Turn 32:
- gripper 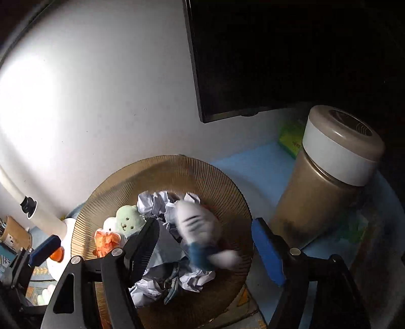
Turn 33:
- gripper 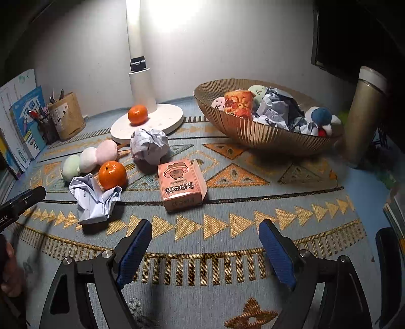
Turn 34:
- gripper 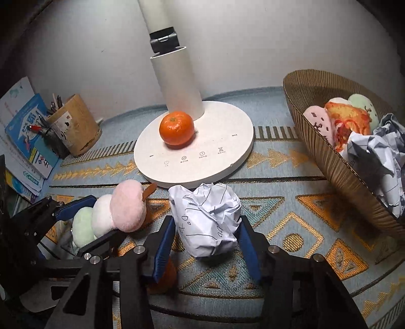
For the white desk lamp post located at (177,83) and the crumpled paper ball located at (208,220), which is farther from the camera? white desk lamp post
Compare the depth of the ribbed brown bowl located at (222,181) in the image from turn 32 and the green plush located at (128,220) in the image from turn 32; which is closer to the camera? green plush
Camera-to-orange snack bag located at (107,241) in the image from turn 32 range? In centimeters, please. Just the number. 16.2
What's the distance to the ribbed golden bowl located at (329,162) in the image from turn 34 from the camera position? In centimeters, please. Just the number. 8.0
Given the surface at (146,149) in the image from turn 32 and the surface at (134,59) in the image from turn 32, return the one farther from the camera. surface at (146,149) in the image from turn 32
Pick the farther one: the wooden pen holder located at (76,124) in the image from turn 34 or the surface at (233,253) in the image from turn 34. wooden pen holder located at (76,124) in the image from turn 34
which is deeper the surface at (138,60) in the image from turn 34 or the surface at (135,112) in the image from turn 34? surface at (135,112) in the image from turn 34
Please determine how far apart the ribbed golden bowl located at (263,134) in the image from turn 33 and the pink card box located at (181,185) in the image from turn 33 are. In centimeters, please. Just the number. 10.3
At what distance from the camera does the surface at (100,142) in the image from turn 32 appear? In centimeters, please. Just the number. 21.7
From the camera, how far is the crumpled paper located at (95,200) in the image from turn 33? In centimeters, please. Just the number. 15.2
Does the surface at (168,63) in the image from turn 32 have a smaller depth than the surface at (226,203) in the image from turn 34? No
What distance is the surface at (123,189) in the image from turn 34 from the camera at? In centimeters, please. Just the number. 13.8
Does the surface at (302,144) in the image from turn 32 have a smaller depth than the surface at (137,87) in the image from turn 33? Yes
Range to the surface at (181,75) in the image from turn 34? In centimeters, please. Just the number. 14.9
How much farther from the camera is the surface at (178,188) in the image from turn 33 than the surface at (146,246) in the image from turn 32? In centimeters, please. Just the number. 7.1
